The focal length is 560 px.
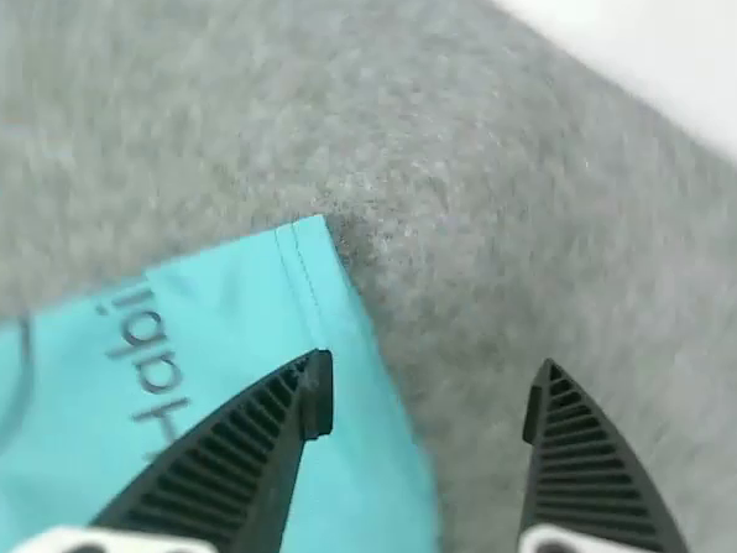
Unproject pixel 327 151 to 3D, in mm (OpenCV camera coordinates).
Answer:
(-17, -50, 225)

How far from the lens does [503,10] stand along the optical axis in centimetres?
25.6

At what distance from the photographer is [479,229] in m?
0.24

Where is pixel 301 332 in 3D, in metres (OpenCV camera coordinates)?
(-0.024, 0.020, 0.202)

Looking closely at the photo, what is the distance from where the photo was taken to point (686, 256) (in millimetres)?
266

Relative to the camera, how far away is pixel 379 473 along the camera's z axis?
0.687 ft

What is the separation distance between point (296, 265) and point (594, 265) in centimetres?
13.7

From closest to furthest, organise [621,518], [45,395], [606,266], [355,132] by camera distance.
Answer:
[621,518]
[45,395]
[355,132]
[606,266]

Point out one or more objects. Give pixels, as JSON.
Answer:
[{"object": "teal shirt", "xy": [173, 386]}]

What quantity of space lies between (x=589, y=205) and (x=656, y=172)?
0.04 m

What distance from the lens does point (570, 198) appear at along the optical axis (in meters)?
0.25

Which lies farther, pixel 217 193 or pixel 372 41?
pixel 372 41

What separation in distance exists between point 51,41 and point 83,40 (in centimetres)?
1.1

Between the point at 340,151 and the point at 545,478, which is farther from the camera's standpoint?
the point at 340,151

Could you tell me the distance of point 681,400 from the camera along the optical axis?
25.5cm

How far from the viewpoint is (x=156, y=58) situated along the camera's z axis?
211 millimetres

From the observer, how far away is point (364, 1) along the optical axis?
0.777 feet

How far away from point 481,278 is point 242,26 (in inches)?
5.52
